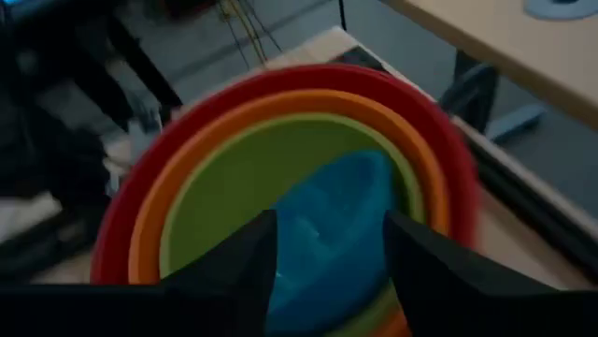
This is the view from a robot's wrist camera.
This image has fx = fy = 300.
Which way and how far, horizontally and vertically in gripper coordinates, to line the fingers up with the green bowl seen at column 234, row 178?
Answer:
In the gripper's frame, pointing the fingers straight at the green bowl seen at column 234, row 178 calls for a shift of 7.0 centimeters to the left and 4.8 centimeters down.
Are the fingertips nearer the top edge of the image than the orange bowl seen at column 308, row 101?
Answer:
No.
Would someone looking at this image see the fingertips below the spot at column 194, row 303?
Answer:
No.
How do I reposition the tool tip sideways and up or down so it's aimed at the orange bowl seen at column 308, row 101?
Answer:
Slide 0.3 centimeters to the left and 1.7 centimeters up.
